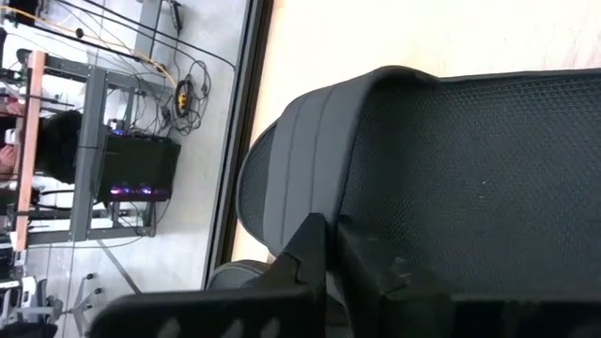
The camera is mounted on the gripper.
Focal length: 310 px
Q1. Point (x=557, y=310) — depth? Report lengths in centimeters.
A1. 3.5 centimeters

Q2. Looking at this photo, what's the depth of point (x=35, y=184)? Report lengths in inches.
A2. 77.4 inches

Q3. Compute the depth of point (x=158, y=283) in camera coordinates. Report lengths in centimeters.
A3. 238.7 centimeters

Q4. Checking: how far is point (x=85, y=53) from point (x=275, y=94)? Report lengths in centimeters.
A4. 261.5 centimeters

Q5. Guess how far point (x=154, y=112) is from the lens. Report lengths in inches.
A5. 94.6 inches

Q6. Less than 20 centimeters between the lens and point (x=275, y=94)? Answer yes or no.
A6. no

